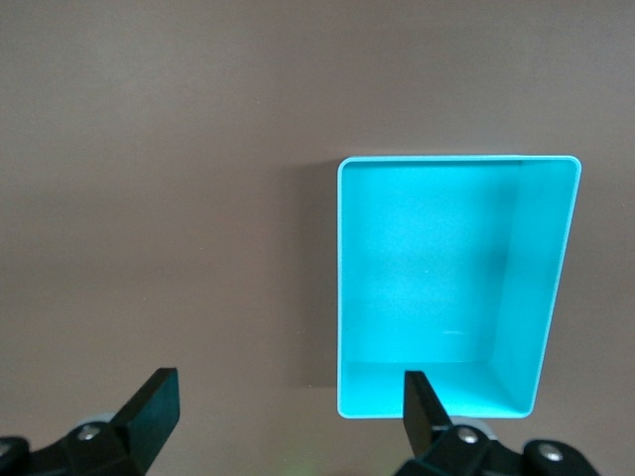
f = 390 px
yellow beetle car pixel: no yellow beetle car in view
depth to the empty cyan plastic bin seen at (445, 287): 52.8 cm
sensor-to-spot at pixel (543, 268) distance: 43.7 cm
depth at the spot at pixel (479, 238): 50.8 cm
